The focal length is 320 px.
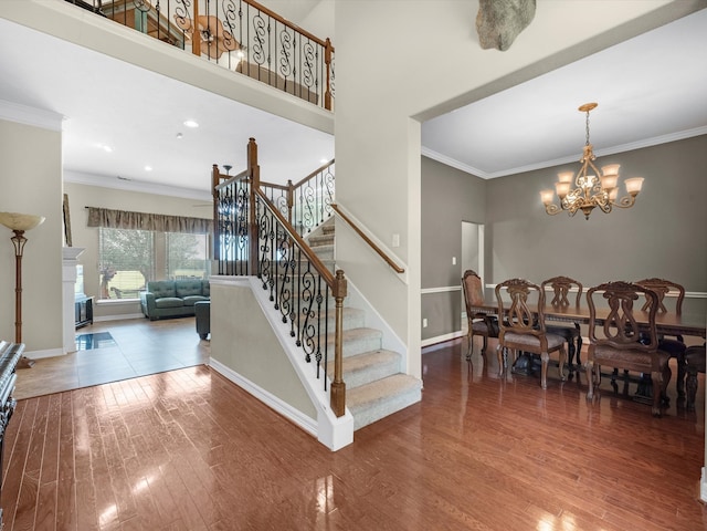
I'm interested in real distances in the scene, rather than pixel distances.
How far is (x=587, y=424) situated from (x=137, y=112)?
237 inches

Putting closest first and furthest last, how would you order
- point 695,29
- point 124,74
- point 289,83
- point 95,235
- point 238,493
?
point 238,493 → point 695,29 → point 124,74 → point 289,83 → point 95,235

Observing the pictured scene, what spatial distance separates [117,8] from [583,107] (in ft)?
19.1

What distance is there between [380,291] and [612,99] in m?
3.39

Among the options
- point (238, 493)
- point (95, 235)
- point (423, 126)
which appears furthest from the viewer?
point (95, 235)

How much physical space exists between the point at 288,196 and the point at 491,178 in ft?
13.1

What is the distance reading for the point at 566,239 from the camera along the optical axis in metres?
5.54

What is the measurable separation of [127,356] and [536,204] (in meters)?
6.97

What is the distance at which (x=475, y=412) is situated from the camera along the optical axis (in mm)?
2781

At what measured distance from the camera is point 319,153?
5.96m

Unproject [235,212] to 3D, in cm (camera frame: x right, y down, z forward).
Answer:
(-130, -58, 357)

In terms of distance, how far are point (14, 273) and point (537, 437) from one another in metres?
6.16

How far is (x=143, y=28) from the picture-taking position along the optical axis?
403cm

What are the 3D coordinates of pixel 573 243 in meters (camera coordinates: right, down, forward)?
(3.73, -0.36, 5.46)

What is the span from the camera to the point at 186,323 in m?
6.91

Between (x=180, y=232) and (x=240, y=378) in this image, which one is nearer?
(x=240, y=378)

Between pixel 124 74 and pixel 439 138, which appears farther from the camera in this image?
pixel 439 138

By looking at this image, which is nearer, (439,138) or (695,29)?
(695,29)

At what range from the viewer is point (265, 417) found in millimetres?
2633

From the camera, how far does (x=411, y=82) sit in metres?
3.07

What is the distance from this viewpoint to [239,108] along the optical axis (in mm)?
4254

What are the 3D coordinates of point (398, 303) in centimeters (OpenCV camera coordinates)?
(44, 38, 320)

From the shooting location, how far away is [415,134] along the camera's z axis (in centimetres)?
317
